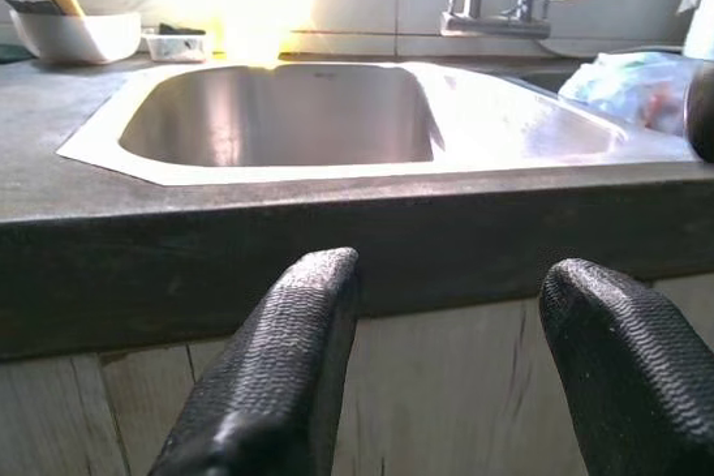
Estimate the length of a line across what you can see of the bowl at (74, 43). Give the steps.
Actual span: about 5.4 cm
Edge pixels: (74, 63), (75, 17)
Span in pixels = sqrt((75 - 74)^2 + (63 - 17)^2) = 46 px
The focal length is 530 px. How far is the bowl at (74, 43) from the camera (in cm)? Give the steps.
Depth = focal length * actual span / span in pixels = 530 * 5.4 / 46 = 62.2 cm
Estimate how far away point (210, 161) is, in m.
0.701
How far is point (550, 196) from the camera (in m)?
0.332
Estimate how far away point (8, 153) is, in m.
0.343
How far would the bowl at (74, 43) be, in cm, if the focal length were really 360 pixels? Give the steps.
Depth = focal length * actual span / span in pixels = 360 * 5.4 / 46 = 42.3 cm
